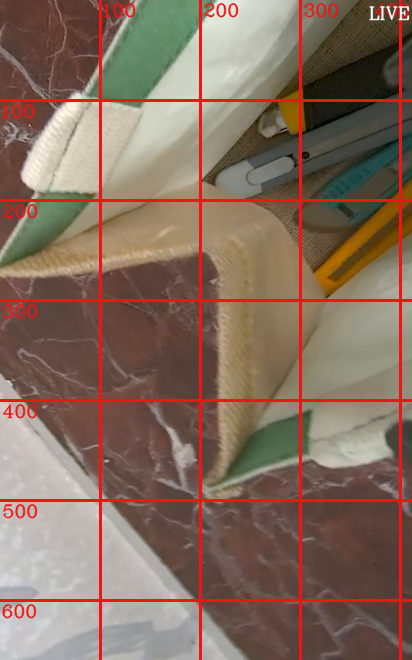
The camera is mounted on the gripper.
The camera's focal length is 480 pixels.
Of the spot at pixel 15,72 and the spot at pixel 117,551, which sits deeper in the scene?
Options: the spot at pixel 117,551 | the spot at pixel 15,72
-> the spot at pixel 117,551
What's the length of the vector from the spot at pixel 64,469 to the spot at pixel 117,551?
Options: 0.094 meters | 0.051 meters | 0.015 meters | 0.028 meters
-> 0.094 meters
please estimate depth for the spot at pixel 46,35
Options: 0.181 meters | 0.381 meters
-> 0.381 meters
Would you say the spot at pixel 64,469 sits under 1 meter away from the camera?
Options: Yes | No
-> Yes
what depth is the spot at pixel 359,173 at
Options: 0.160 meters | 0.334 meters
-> 0.334 meters
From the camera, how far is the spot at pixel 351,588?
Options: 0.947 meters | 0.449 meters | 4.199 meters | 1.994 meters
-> 0.449 meters
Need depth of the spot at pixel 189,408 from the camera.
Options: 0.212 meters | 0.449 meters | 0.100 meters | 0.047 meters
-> 0.449 meters
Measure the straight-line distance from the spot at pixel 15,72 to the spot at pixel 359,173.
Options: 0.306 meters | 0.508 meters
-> 0.306 meters
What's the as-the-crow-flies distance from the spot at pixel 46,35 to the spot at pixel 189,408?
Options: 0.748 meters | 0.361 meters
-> 0.361 meters
